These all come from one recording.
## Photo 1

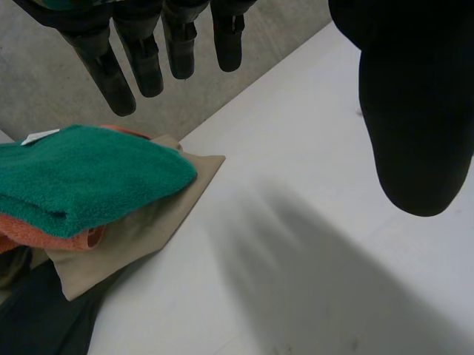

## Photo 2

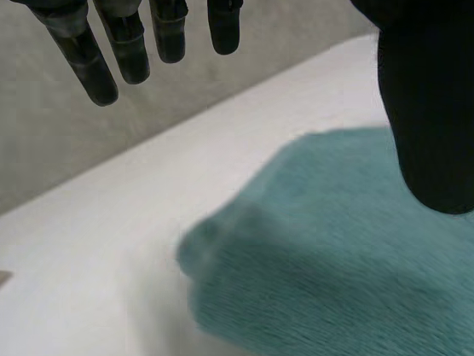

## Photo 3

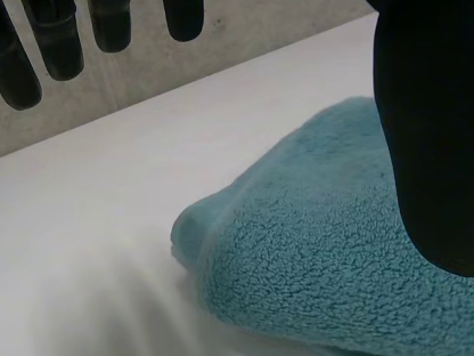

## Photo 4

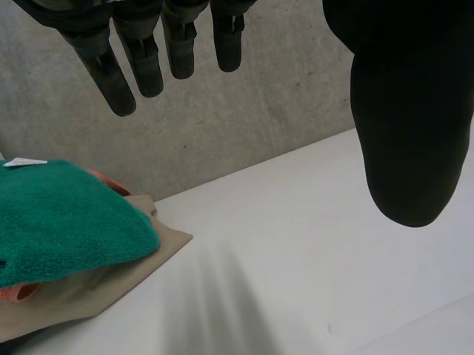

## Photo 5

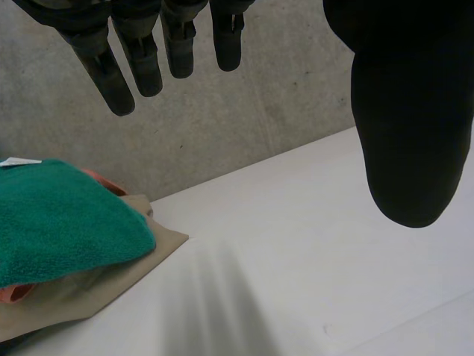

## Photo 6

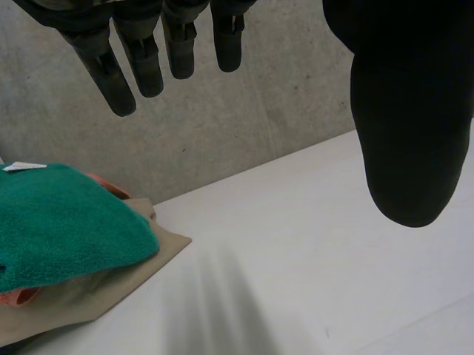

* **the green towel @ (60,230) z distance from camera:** 11.5 inches
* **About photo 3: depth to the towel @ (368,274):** 6.6 inches
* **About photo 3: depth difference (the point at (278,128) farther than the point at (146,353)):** 9.4 inches
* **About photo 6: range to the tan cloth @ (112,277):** 13.9 inches
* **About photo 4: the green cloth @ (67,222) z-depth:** 11.9 inches
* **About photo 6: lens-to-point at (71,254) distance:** 10.9 inches
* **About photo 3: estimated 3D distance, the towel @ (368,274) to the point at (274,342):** 2.9 inches
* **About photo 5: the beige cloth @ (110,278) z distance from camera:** 13.7 inches
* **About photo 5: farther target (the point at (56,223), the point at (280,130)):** The point at (280,130)
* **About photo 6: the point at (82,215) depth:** 13.2 inches
